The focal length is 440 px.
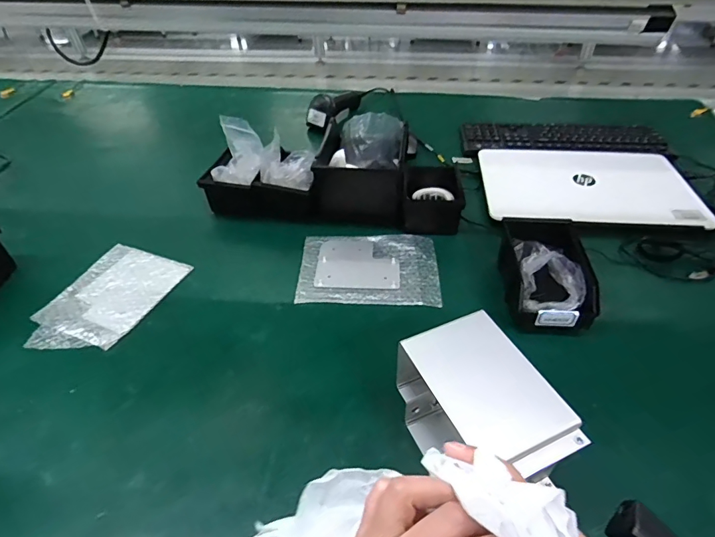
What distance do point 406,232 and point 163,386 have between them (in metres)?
0.44

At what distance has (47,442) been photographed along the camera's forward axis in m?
0.52

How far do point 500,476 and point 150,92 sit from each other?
49.04 inches

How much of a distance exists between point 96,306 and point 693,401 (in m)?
0.86

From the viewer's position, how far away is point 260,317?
0.65 meters

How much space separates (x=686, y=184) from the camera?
84.2 centimetres

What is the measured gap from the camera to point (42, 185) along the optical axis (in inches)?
34.74

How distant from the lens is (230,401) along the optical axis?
0.54 m

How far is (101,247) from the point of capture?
2.547 ft

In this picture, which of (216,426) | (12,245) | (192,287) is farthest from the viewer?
(12,245)

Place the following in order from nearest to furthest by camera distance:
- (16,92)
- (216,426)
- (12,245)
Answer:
1. (216,426)
2. (12,245)
3. (16,92)

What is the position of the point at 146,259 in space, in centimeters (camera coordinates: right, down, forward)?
(-35.3, -1.5, 73.2)

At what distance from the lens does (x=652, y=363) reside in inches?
23.37

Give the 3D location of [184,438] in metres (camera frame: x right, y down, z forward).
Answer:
(-0.201, 0.197, 0.509)

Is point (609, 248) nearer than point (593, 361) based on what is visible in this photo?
No

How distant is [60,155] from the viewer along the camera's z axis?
949mm

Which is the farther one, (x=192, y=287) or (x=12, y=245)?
(x=12, y=245)

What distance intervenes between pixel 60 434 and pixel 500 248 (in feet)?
2.19

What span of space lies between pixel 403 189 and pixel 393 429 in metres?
0.40

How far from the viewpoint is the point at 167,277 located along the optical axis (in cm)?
70.3

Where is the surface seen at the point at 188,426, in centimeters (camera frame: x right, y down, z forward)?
(-20.0, 18.7, 51.9)

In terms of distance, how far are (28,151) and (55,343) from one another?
576mm

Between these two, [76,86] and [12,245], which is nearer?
[12,245]
